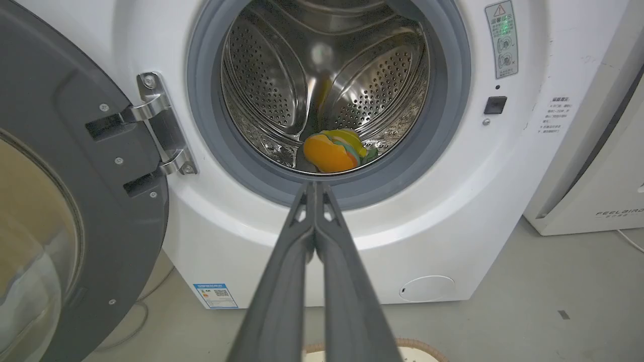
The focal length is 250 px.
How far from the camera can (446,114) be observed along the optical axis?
1.009 feet

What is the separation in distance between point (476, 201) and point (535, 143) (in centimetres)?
10.8

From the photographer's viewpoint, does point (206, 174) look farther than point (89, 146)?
Yes

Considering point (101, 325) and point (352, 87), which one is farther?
point (352, 87)

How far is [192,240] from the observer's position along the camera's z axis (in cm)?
42.3

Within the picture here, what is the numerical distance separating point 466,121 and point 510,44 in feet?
0.311

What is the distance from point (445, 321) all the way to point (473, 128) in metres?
0.461

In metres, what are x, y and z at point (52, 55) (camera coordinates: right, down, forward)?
(-0.226, -0.102, 0.199)

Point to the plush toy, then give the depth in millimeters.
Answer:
(334, 151), 589 millimeters

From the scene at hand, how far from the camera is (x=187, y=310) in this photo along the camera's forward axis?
0.607 meters

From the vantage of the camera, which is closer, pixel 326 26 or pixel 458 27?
pixel 458 27

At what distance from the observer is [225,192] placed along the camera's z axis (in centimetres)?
38.9

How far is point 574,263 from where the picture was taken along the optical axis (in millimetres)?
627

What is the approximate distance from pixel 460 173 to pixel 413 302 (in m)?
0.355

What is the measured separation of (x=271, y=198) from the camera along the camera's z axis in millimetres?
393

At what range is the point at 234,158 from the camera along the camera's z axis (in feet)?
1.152

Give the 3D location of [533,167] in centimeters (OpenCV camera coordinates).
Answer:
(29.7, -1.0, 33.0)

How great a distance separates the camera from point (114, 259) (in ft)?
0.976
